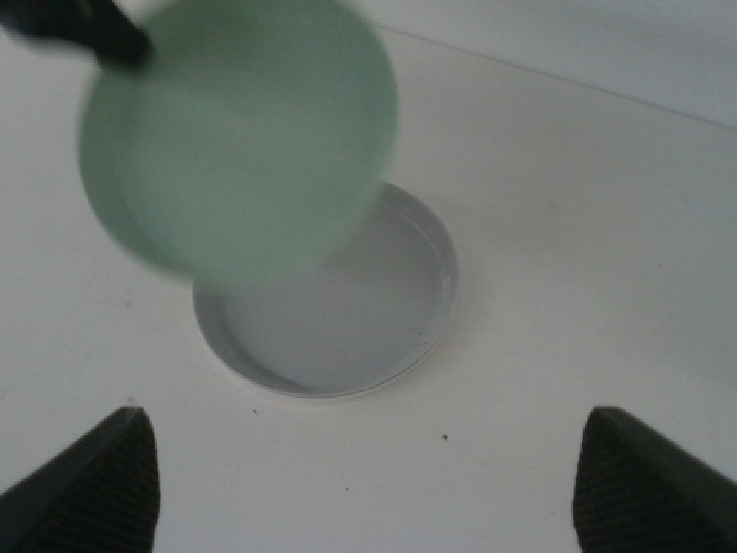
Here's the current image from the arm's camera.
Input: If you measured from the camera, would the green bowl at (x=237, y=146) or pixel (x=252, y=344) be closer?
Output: The green bowl at (x=237, y=146) is closest.
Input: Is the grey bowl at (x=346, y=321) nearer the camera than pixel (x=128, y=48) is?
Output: no
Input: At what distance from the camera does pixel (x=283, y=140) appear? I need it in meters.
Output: Close to 0.406 meters.
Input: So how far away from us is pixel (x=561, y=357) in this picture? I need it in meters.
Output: It's about 0.462 meters away.
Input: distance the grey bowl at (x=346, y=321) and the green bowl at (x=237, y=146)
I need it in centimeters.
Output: ~14.3 centimeters
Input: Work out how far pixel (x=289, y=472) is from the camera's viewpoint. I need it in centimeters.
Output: 42.5 centimeters.
